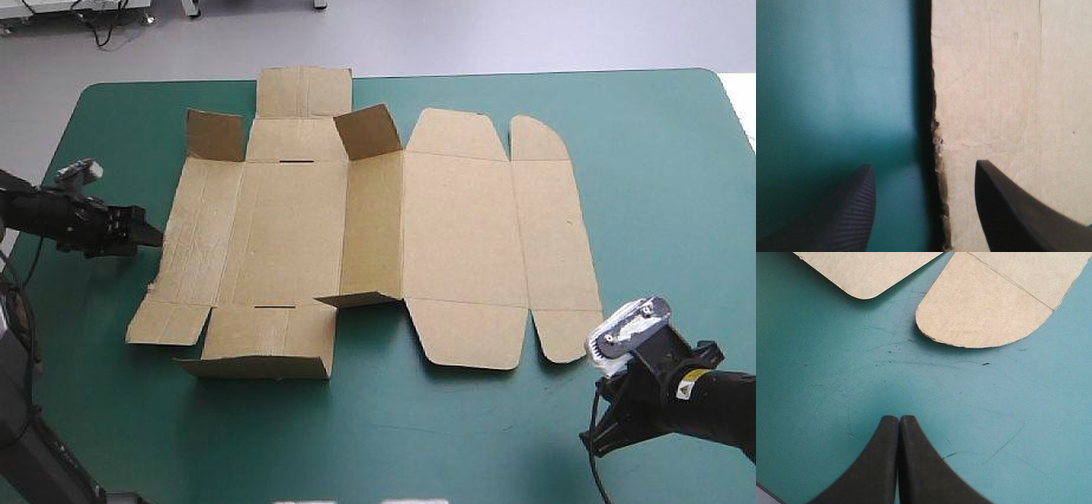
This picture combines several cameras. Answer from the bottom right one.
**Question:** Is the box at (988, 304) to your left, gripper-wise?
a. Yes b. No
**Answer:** b.

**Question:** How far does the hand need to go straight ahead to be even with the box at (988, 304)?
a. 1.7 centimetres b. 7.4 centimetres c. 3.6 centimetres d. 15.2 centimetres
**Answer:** d.

